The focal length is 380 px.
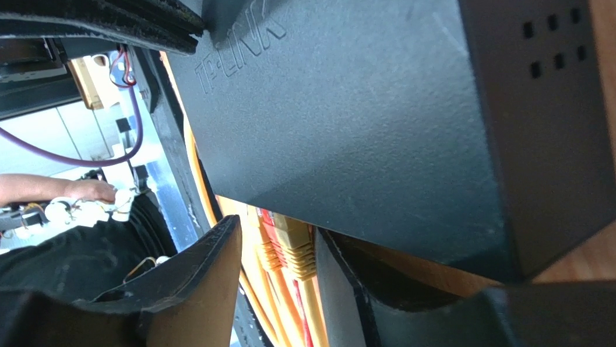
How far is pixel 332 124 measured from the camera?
71mm

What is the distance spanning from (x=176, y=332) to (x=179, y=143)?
32.0 cm

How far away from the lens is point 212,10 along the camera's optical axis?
0.342ft

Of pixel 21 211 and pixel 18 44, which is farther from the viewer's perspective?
pixel 21 211

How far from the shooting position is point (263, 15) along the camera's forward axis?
0.261ft

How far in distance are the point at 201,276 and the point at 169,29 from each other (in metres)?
0.068

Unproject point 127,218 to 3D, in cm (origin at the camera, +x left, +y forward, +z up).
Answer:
(46.5, 93.7, -11.6)

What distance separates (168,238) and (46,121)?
3.648 m

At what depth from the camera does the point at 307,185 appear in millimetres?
91

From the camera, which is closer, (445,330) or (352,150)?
(445,330)

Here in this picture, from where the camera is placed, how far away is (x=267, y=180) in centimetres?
11.3

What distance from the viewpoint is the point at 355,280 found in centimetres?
8.4

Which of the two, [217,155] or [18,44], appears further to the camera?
[18,44]

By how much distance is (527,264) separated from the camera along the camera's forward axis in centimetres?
4.9

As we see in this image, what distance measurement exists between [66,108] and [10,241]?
11.492 feet

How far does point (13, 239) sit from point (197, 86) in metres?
0.983

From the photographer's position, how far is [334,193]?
0.081 meters

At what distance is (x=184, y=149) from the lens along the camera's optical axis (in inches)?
13.98

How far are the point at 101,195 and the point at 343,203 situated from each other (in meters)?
0.965

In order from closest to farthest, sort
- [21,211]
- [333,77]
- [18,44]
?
1. [333,77]
2. [18,44]
3. [21,211]

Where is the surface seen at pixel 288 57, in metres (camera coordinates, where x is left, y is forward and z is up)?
(0.004, 0.077, 0.024)

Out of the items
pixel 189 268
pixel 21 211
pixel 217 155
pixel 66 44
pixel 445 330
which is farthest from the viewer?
pixel 21 211

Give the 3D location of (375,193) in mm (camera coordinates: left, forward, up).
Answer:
(-12, 68, -4)
